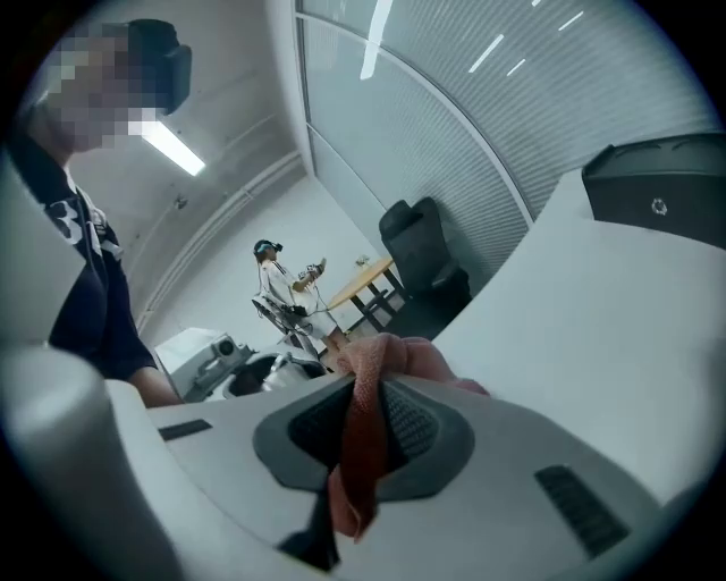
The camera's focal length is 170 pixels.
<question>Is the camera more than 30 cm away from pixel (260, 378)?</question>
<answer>no</answer>
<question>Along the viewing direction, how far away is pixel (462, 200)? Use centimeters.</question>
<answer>approx. 81.5 cm</answer>
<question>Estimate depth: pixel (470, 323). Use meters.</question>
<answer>approx. 0.223 m</answer>
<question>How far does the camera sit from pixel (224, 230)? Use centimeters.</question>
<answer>approx. 249.4 cm</answer>
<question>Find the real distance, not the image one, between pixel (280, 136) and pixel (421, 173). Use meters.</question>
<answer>approx. 2.732 m</answer>
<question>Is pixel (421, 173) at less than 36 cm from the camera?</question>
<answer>no</answer>
